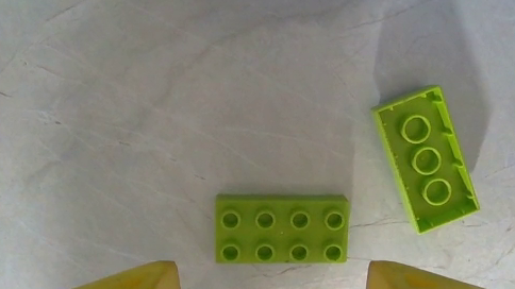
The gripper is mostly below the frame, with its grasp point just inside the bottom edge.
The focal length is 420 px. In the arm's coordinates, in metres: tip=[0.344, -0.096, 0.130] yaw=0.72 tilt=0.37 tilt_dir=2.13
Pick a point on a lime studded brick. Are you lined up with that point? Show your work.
Lime studded brick: at (260, 228)
Where the gripper would land: (257, 178)
Gap right in the image ≈ 0.001 m
Gap up in the image ≈ -0.021 m
Image right, in the arm's axes = (cos(yaw), sin(yaw)) = (cos(0.72), sin(0.72)) = (0.752, 0.659)
Image up, in the arm's axes = (-sin(yaw), cos(yaw)) = (-0.659, 0.752)
Move = gap right × image right + gap up × image up = 0.001 × (0.752, 0.659) + (-0.021) × (-0.659, 0.752) = (0.015, -0.015) m
Target = tip + move = (0.344, -0.096) + (0.015, -0.015) = (0.359, -0.111) m
Length of the move = √(0.015² + (-0.015)²) = 0.021 m
Lined up (within 0.02 m)? 0.021 ≥ 0.02, so no
